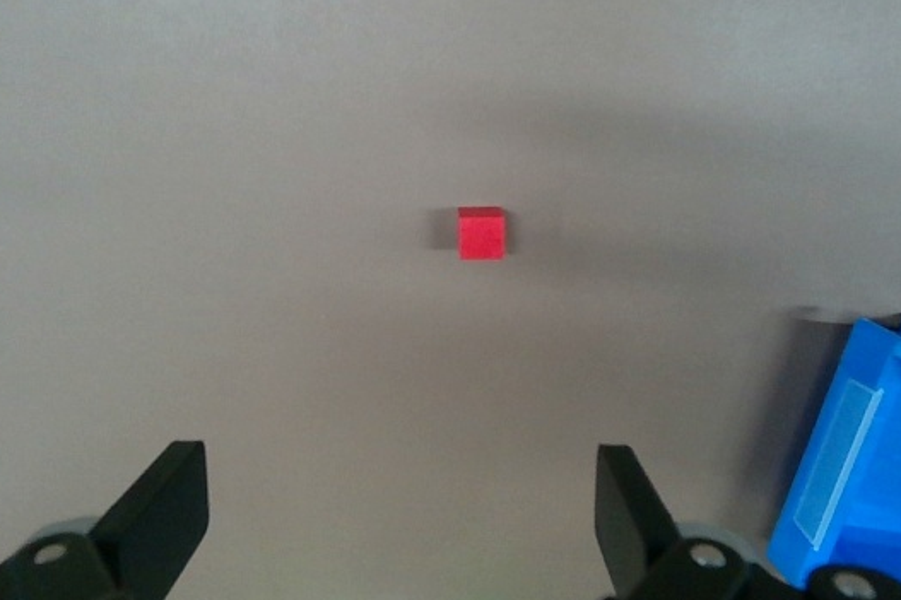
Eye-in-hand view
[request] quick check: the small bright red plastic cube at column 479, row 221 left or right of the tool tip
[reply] right
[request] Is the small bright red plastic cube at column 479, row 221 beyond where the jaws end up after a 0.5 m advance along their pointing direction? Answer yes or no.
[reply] no
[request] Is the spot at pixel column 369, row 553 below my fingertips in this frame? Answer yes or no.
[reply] yes
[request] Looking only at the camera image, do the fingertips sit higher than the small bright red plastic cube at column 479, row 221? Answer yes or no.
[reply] no
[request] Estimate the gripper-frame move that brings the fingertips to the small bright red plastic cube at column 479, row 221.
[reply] right 0.037 m, up 0.043 m, forward 0.357 m
